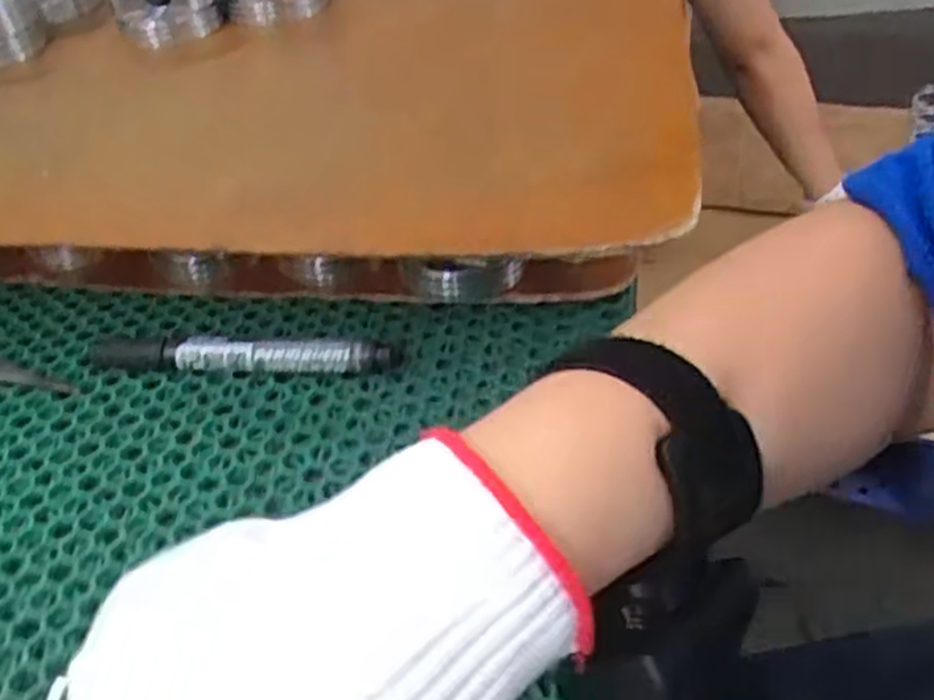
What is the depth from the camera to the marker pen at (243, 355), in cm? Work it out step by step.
Opposite edges: (88, 353), (400, 357)
Real span across the line of sight ≈ 14.4 cm
Apparent span = √((400 − 88)² + (357 − 353)²) = 312 px
Focal length ≈ 840 px
Depth = focal length × real span ÷ apparent span = 840 × 14.4 ÷ 312 = 38.8 cm
